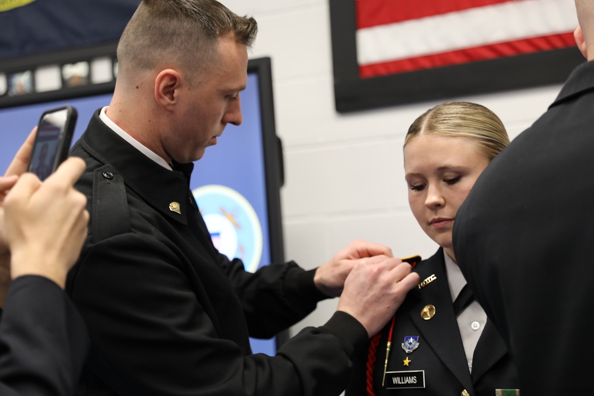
the name tag estimated length: 8 cm
